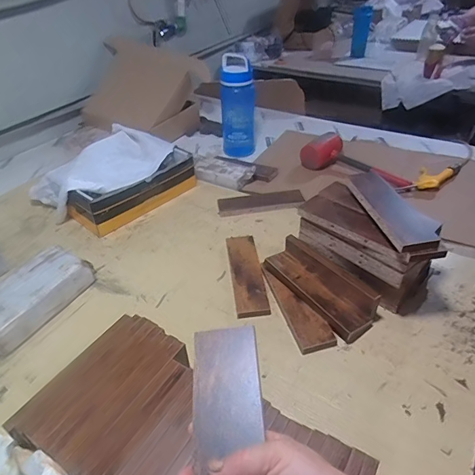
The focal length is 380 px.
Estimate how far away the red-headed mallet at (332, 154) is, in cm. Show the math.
Edges: (300, 160), (412, 183)
Actual size ≈ 33.1 cm
Size in pixels = √((412 - 300)² + (183 - 160)²) = 114 px
Depth = focal length × actual size / size in pixels = 380 × 33.1 / 114 = 110.3 cm
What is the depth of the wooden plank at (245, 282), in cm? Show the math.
Edges: (242, 236), (254, 317)
Actual size ≈ 16.4 cm
Size in pixels = √((254 - 242)² + (317 - 236)²) = 82 px
Depth = focal length × actual size / size in pixels = 380 × 16.4 / 82 = 76.0 cm
